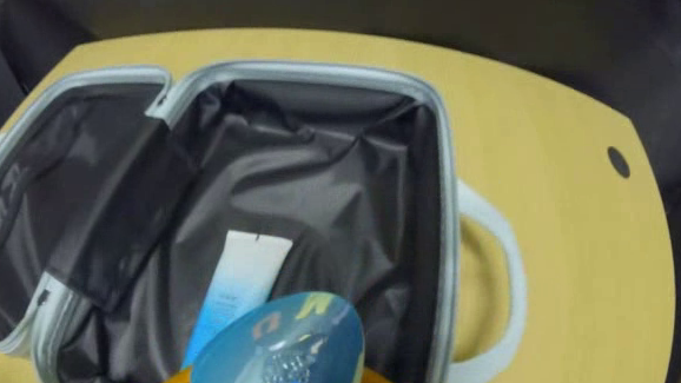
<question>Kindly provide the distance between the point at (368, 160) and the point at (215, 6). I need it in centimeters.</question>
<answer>It comes to 42.1 centimeters.</answer>
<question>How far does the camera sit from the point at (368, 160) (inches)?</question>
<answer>The point at (368, 160) sits about 13.1 inches away.</answer>
